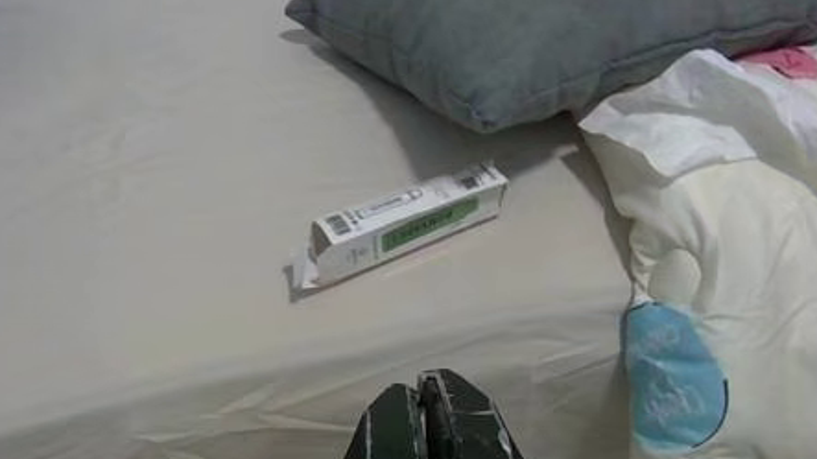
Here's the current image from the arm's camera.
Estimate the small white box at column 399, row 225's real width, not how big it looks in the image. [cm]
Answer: Around 3.7 centimetres across.
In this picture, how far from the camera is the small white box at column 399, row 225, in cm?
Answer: Looks like 48.3 centimetres.
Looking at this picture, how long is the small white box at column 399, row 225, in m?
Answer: close to 0.156 metres
